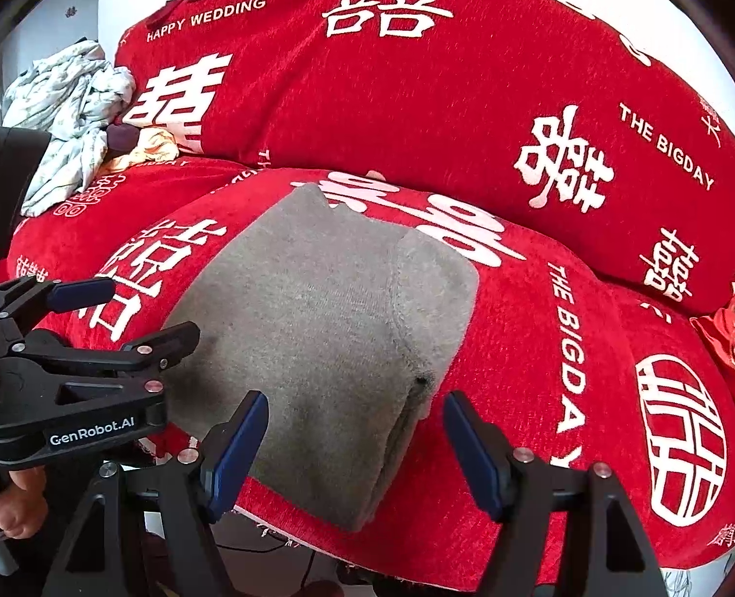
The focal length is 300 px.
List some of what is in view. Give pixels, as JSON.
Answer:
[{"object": "pale crumpled cloth", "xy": [70, 113]}]

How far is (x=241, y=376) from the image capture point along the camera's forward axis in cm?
17.2

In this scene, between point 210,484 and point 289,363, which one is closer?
point 210,484

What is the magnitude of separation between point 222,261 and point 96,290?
10.8 cm

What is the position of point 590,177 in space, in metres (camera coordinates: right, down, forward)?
(0.396, -0.222, 0.390)

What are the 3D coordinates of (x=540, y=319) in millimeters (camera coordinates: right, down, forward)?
(192, 20, 292)

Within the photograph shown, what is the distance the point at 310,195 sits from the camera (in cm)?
32.7

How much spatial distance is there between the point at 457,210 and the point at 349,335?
1.244 feet

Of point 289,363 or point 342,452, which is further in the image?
point 289,363

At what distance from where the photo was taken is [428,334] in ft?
0.65

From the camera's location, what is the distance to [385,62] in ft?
1.34

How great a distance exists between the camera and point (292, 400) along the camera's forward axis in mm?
167

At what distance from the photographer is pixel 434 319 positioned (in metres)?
0.21

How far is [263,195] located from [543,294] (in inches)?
16.79

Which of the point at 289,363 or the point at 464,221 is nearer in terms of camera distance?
the point at 289,363

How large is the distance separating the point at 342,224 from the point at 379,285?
0.328ft

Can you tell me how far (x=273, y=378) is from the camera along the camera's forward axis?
0.17 m

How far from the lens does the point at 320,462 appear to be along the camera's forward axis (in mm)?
147
